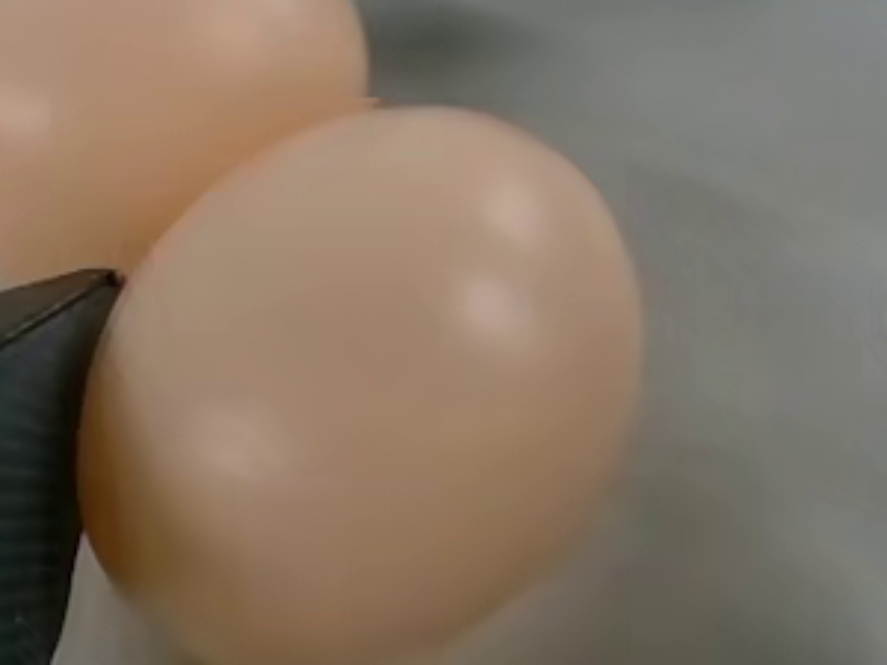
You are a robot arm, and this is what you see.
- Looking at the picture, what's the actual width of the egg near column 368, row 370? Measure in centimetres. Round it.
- 5 centimeters
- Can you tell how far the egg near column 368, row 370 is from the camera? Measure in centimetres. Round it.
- 8 centimeters
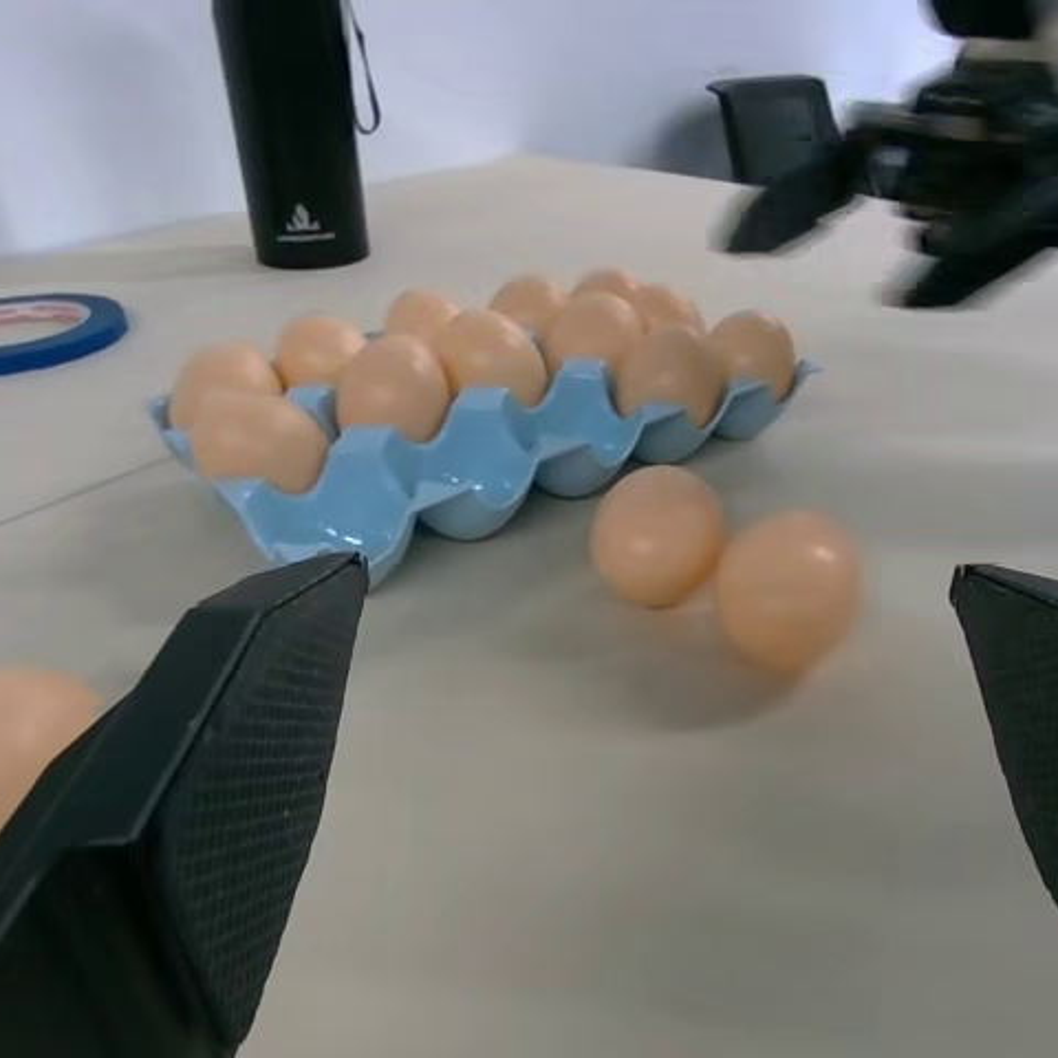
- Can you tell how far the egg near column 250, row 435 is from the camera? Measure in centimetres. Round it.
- 27 centimeters
